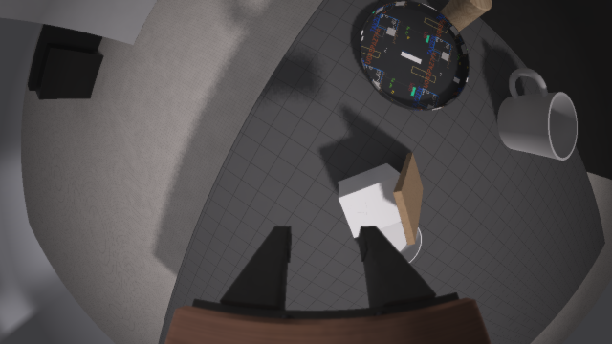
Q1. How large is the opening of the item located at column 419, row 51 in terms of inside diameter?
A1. 0.135m

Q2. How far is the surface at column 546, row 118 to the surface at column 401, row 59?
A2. 0.184m

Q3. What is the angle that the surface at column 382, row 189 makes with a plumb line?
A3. 90 degrees

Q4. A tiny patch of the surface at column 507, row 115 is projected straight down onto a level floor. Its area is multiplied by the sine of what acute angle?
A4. 0 degrees

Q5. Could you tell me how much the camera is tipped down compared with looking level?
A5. 76 degrees

